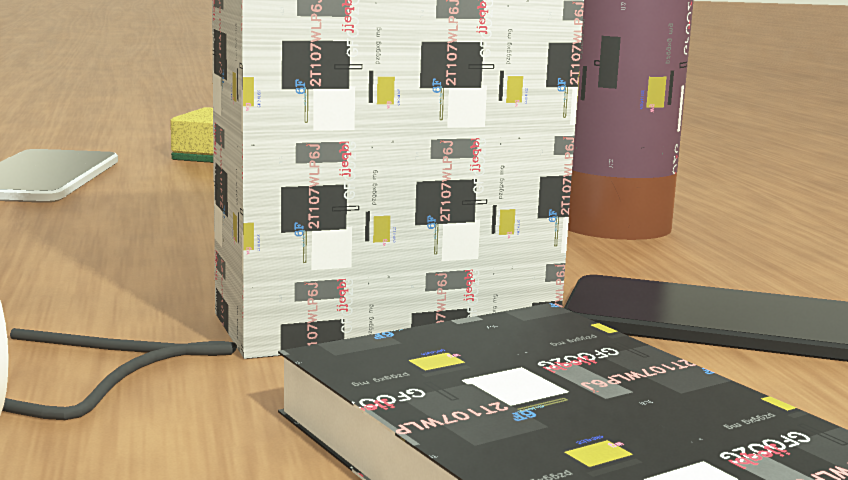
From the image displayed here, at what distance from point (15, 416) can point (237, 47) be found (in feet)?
0.55

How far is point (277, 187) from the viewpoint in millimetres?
463

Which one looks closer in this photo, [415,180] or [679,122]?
[415,180]

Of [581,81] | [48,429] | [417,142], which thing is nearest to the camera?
[48,429]

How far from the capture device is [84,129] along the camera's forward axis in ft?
3.43

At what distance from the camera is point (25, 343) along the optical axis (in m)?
0.49

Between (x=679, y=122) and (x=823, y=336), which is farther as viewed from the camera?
(x=679, y=122)

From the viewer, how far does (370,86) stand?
1.531 feet

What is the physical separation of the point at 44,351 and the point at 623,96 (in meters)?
0.38

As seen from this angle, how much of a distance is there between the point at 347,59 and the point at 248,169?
0.200ft

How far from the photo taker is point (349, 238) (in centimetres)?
48.0

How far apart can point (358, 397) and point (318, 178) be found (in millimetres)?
123

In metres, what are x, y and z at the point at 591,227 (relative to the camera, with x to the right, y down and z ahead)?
(0.107, -0.008, 0.712)

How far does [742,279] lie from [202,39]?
1.64 m

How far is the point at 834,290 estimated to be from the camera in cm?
61.4

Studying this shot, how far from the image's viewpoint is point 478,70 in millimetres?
483

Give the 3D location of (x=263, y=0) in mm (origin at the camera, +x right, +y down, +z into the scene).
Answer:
(-64, -95, 442)

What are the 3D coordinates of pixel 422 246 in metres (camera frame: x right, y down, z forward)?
(-0.001, 0.003, 0.494)

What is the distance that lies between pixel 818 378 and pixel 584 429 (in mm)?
170

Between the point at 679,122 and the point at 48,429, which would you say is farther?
the point at 679,122

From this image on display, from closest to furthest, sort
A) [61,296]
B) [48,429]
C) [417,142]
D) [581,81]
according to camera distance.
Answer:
[48,429] < [417,142] < [61,296] < [581,81]

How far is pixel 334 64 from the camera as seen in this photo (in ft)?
1.50

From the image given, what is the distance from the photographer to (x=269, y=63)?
449mm
